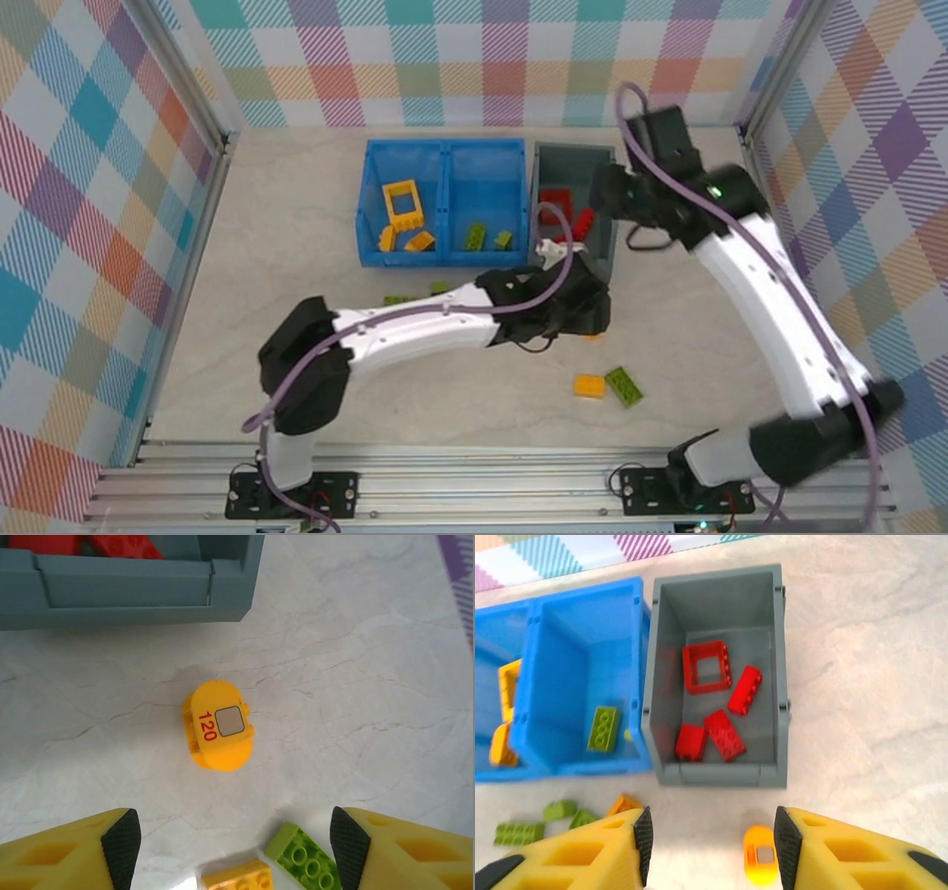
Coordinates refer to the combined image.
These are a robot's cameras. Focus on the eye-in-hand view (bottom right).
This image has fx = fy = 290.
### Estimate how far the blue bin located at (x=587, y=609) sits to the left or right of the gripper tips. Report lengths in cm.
Best guess: 17.2 cm to the left.

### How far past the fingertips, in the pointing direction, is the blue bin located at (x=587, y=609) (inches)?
Something like 14.0 in.

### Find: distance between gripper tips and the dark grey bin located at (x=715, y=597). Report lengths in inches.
Approximately 13.1 in.

